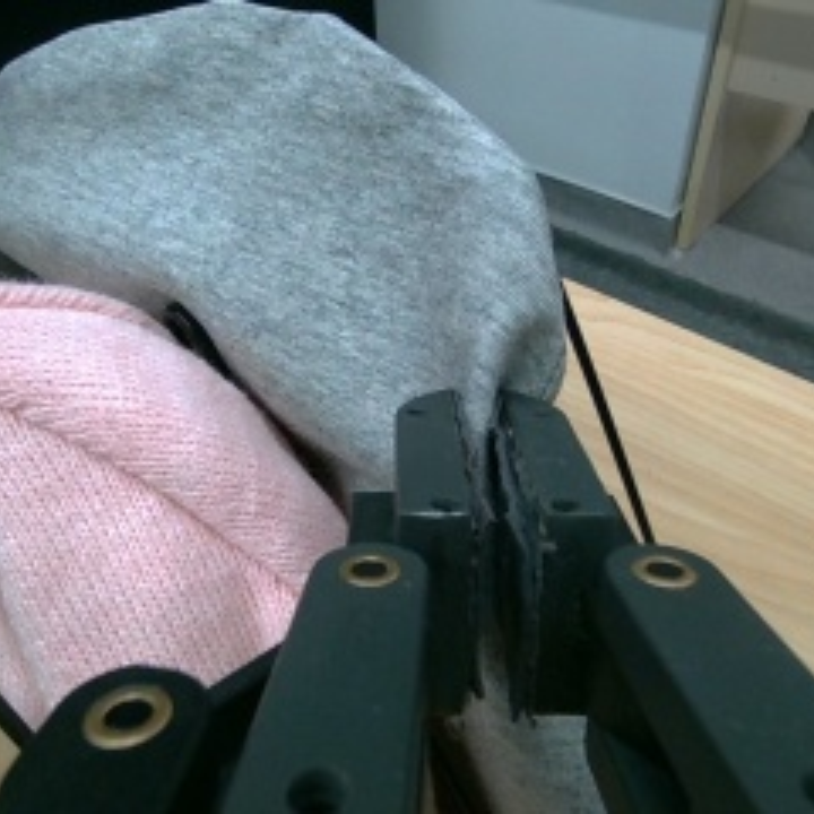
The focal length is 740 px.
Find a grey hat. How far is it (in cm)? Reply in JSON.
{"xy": [225, 167], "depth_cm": 15.3}
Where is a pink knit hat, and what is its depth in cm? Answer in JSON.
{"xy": [117, 517], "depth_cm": 11.0}
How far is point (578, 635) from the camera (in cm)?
7.9
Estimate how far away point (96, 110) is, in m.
0.167
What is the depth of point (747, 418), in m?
0.347
